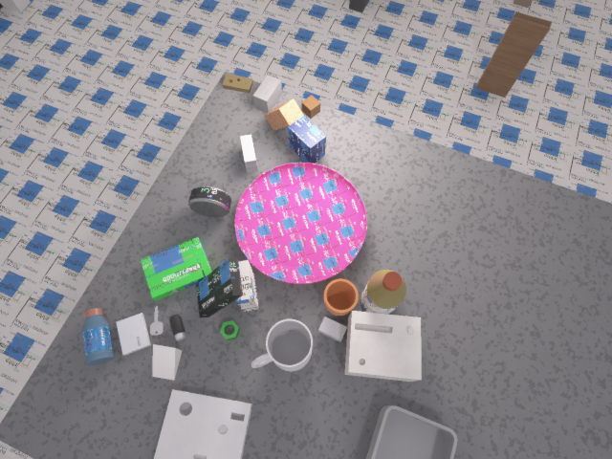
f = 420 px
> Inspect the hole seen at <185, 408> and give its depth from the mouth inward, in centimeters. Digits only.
2
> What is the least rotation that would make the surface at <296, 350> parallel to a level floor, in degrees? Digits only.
0
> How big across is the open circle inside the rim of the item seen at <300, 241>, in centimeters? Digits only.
27
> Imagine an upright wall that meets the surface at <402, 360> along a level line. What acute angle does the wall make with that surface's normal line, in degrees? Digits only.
0
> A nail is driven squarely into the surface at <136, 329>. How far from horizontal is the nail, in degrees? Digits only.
90
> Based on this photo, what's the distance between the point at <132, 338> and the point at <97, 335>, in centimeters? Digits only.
6
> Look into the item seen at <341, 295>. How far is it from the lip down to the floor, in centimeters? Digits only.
7
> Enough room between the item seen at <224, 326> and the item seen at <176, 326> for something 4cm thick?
Yep.
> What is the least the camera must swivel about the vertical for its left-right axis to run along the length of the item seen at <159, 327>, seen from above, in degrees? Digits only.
83
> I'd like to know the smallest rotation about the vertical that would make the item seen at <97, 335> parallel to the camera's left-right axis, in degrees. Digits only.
71
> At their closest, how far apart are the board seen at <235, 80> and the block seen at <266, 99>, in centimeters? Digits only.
3
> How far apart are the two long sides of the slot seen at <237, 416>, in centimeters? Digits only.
1
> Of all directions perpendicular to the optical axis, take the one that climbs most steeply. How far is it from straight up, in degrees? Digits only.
68
